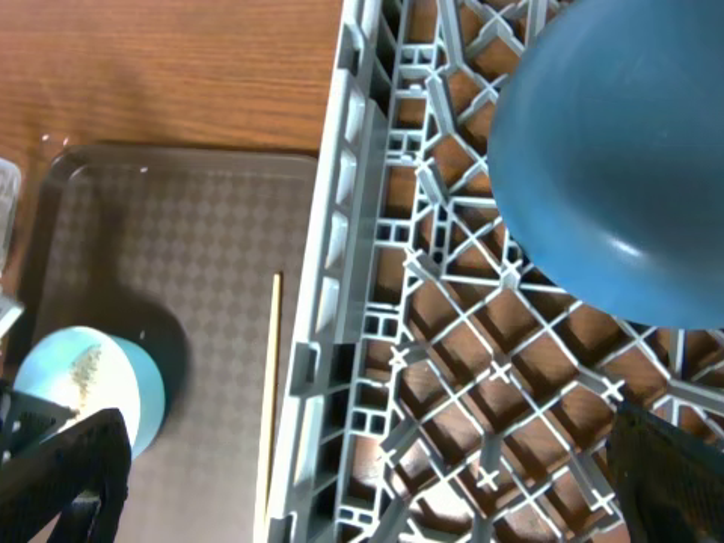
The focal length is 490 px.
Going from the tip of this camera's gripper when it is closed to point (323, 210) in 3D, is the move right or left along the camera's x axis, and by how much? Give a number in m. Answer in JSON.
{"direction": "left", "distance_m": 0.023}

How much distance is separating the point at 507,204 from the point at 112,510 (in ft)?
0.753

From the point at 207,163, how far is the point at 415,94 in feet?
0.599

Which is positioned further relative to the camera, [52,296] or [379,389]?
[52,296]

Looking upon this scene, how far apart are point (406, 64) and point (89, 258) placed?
1.046 feet

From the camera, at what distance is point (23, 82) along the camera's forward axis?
49.2 centimetres

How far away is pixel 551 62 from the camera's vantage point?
0.241m

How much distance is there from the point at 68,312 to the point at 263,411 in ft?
0.680

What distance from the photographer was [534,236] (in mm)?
253

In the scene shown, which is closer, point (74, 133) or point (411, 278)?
point (411, 278)

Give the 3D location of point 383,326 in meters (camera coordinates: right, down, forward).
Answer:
(0.016, 0.039, 0.346)

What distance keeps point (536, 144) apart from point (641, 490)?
190 mm

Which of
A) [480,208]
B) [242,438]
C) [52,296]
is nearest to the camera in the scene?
[480,208]

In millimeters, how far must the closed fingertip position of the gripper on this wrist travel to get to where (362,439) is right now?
268

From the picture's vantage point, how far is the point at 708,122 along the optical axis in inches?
8.43

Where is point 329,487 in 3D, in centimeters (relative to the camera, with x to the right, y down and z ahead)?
(-2.2, 15.1, 34.2)

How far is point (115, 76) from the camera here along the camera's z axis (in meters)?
0.459

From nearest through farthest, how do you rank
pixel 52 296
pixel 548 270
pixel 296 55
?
pixel 548 270, pixel 296 55, pixel 52 296

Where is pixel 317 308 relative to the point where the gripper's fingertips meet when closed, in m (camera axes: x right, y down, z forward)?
(-0.027, -0.014, 0.181)

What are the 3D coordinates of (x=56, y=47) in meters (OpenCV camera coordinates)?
(-0.301, -0.221, 0.485)

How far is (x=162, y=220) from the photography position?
16.55 inches

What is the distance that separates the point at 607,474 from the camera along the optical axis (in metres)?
0.309

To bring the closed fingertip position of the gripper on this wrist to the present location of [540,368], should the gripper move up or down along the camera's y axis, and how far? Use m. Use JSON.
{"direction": "down", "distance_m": 0.031}

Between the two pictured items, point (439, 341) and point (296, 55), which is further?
point (296, 55)

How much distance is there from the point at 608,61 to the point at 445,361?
20.7 cm

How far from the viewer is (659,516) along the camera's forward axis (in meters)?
0.080

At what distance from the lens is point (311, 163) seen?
38.6 centimetres
